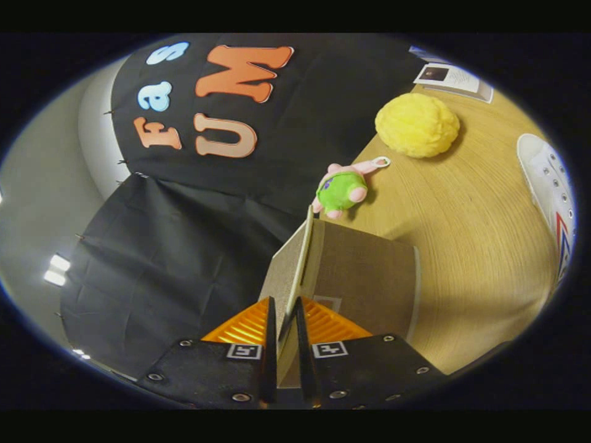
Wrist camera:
The small green-and-pink plush toy at pixel 343,189 from the surface at 204,120, distance?
Answer: 0.609 meters
The brown fabric storage box at pixel 369,277 from the fluffy yellow ball at pixel 416,125, distance?
Answer: 0.237 meters
The surface at 362,205 from the surface at 167,175, distance?
Answer: 1.025 meters
The surface at 340,82 from the surface at 340,303, distance?
Answer: 0.637 meters
The surface at 362,279 from the surface at 346,298, distance?
Answer: 0.030 meters
Tell me which of the small green-and-pink plush toy at pixel 343,189 and the surface at 362,279 sits nearer to the lens.
Answer: the surface at 362,279
